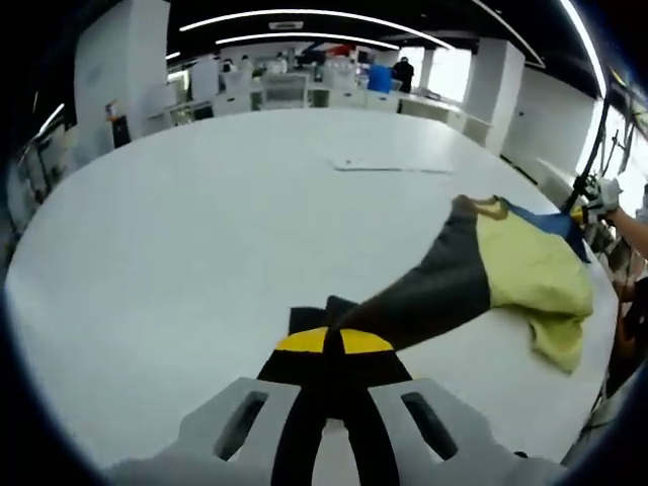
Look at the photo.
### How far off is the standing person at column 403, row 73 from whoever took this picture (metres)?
2.894 metres.

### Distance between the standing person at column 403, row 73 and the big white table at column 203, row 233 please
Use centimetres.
430.6 centimetres.

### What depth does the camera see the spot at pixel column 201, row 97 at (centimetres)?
151.8 centimetres.

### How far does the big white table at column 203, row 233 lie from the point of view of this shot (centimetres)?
22.4 centimetres.

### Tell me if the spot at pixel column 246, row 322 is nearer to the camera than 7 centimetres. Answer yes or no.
No.

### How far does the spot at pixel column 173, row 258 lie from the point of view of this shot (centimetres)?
19.3 centimetres.

